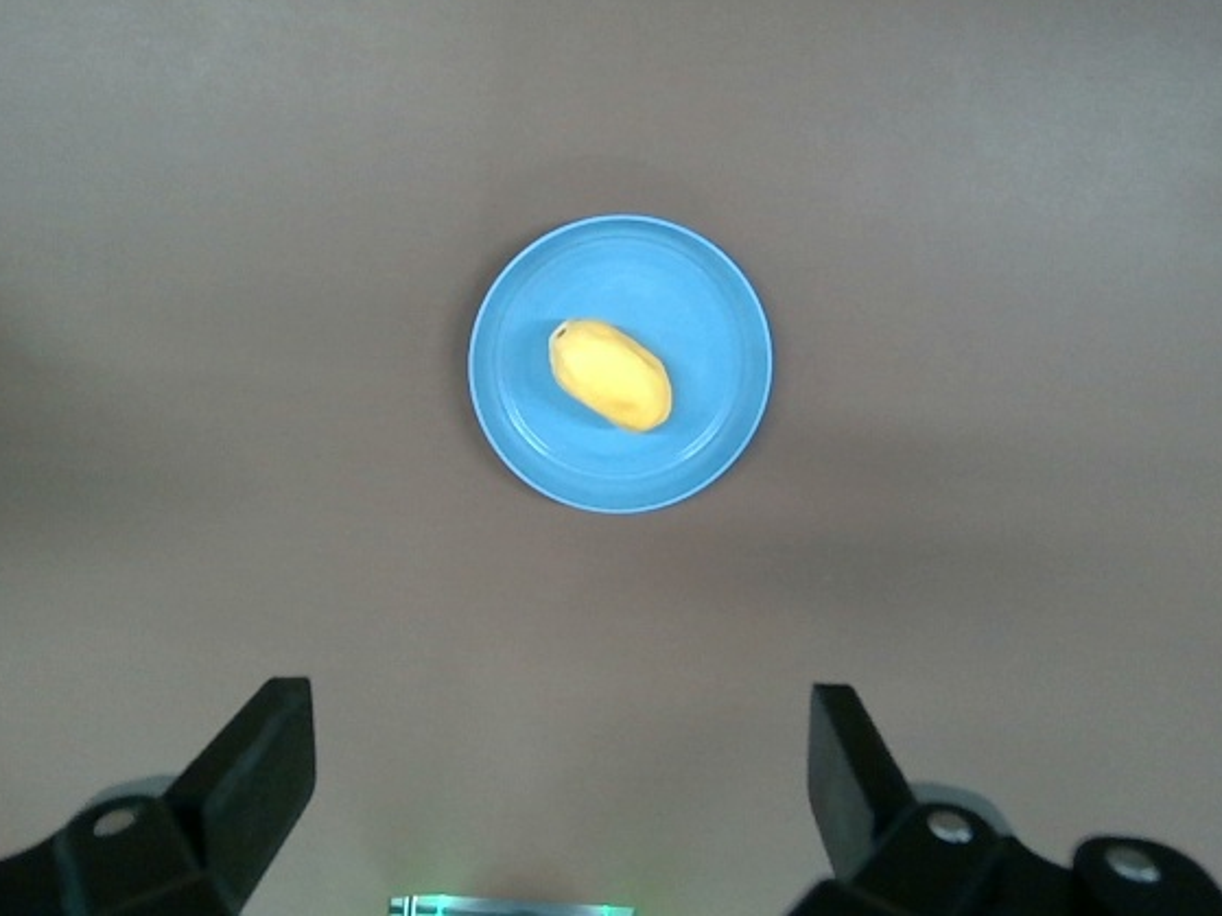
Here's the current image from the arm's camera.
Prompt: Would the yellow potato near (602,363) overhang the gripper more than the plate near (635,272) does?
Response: No

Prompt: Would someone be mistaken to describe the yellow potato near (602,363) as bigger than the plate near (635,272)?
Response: Yes

